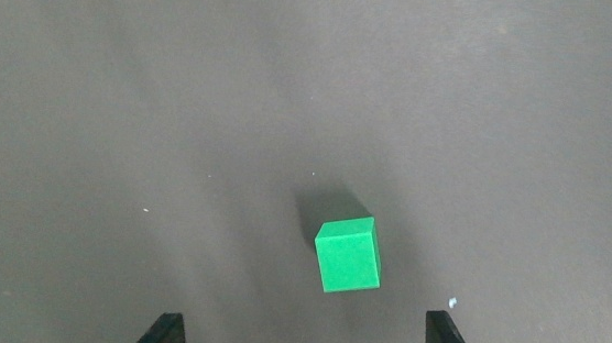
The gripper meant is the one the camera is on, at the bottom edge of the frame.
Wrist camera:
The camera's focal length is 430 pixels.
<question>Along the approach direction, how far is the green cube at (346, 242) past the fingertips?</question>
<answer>3.4 inches.</answer>
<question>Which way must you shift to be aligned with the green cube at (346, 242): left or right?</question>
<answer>Right.</answer>
